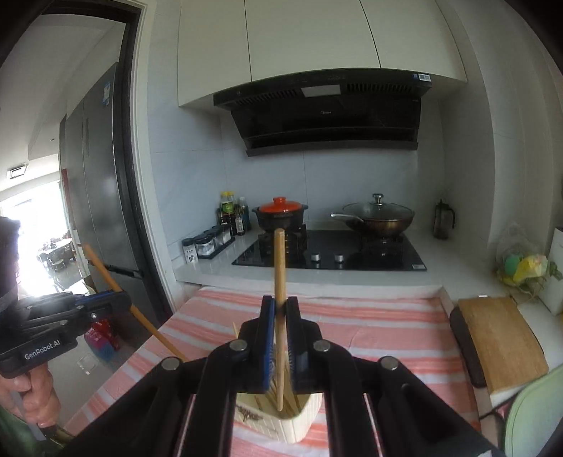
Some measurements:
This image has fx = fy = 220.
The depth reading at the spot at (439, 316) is 49.2 cm.
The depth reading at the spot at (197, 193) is 103.5 cm.
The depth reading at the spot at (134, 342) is 122.2 cm.
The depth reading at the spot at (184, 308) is 67.8 cm.
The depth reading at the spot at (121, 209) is 78.0 cm.
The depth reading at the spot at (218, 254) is 98.2 cm.
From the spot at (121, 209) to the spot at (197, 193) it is 39.4 cm.
